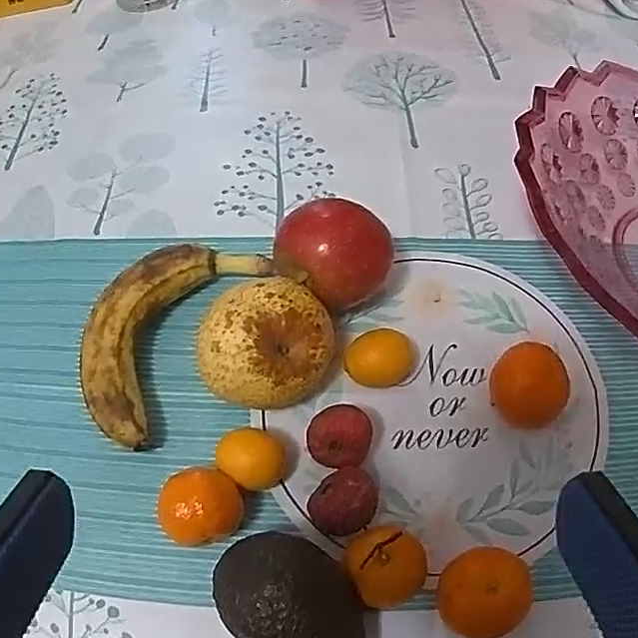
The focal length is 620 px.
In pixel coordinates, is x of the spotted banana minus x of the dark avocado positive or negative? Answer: negative
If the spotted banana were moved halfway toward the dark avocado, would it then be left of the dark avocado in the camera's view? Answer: yes
